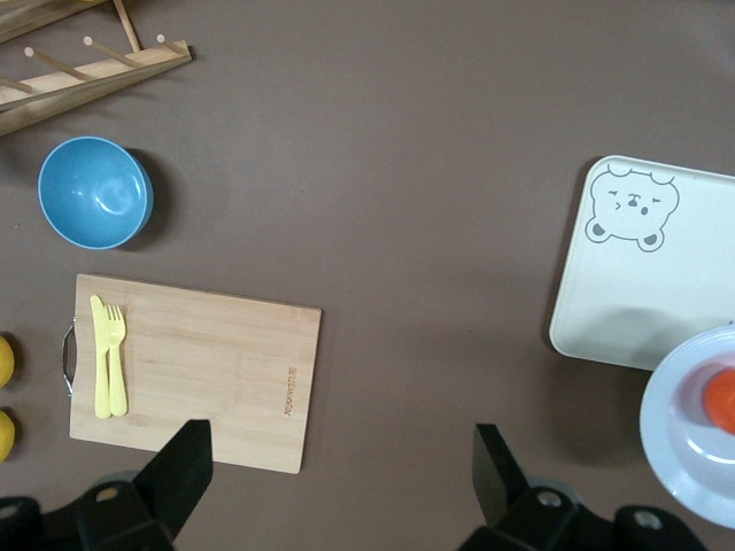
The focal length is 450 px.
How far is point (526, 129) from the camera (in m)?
0.564
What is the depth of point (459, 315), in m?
0.600
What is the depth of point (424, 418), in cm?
62.1
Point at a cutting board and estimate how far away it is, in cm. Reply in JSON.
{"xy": [225, 361], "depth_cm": 60.1}
